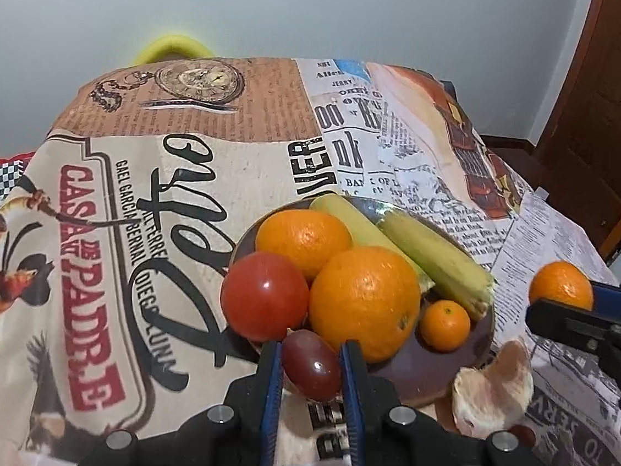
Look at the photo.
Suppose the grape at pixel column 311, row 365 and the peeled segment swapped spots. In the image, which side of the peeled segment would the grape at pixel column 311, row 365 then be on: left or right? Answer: right
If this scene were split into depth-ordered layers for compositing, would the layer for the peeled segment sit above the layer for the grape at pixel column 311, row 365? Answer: no
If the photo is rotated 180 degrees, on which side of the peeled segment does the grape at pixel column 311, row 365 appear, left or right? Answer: right
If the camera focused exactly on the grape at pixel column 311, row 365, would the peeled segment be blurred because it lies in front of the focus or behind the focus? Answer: behind the focus
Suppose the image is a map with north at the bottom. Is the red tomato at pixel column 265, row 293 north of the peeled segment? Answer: no
